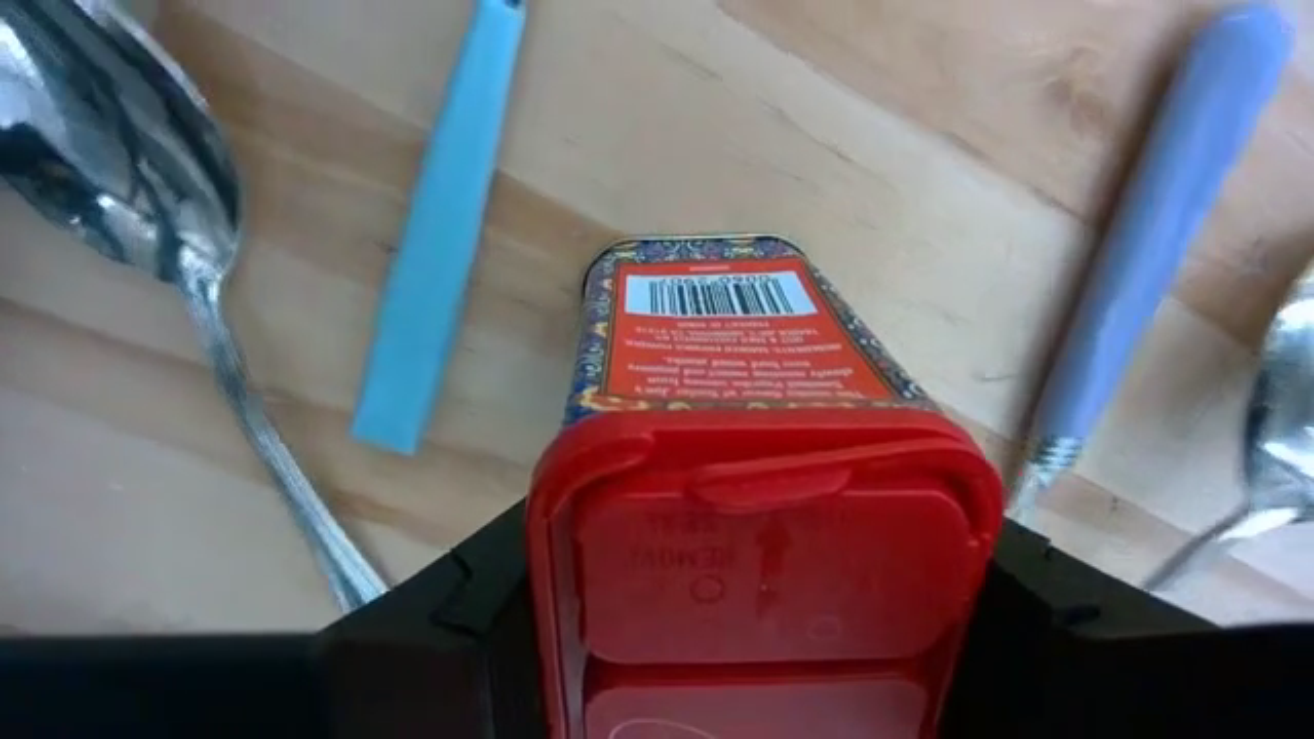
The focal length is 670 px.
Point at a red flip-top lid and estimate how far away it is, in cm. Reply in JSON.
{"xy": [744, 512], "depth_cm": 6.1}
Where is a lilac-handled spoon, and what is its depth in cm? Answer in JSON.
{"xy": [1150, 226], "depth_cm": 12.7}
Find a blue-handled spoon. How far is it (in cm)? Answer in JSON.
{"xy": [444, 226], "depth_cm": 12.6}
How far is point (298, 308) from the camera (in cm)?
14.0
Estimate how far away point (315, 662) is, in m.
0.04
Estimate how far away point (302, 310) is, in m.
0.14
